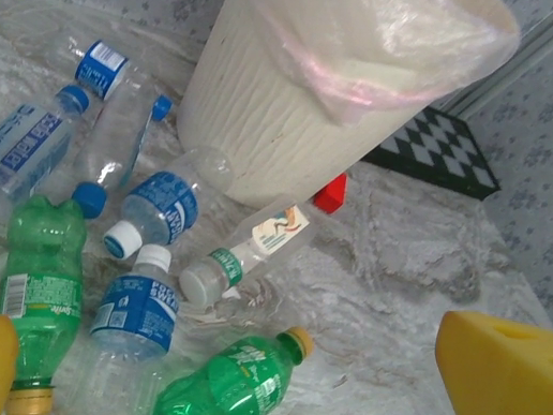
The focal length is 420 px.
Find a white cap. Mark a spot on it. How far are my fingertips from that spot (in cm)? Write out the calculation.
Where the fingertips would meet: pixel (224, 338), depth ~ 9.3 cm
White cap: pixel (121, 238), depth ~ 36.9 cm
Forward = object depth - fingertip depth = 36.9 - 9.3 = 27.6 cm
Right of the fingertips ~ -8.6 cm
Down from the fingertips ~ 1.7 cm
Straight-line distance = sqrt(forward**2 + right**2 + down**2) = sqrt(27.6**2 + (-8.6)**2 + 1.7**2) = 29.0 cm
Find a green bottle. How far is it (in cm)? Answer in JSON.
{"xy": [40, 291], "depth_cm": 30.1}
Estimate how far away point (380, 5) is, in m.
0.295
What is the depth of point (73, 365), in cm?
33.5
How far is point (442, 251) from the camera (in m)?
0.647
